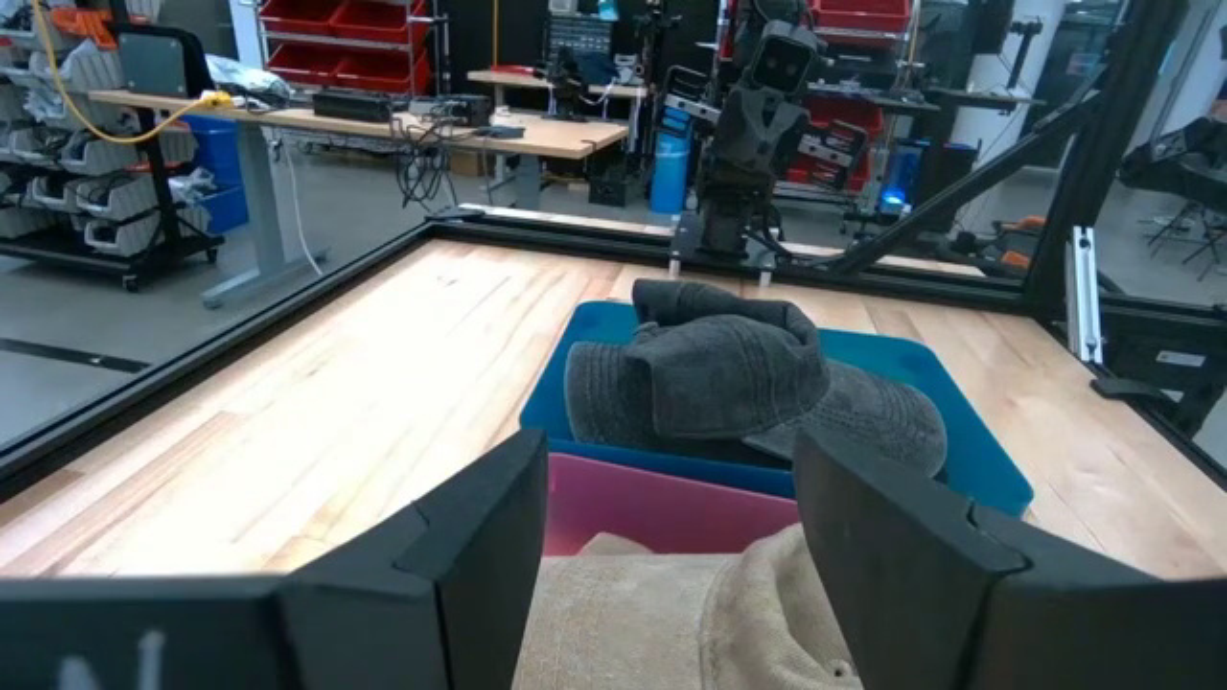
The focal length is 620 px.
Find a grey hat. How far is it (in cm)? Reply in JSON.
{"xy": [721, 382], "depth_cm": 35.7}
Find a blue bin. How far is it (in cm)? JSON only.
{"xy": [982, 472], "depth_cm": 34.3}
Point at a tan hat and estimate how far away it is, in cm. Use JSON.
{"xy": [648, 621], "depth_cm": 23.1}
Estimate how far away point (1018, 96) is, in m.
3.12
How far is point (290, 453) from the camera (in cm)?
41.0
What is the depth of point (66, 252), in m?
3.04
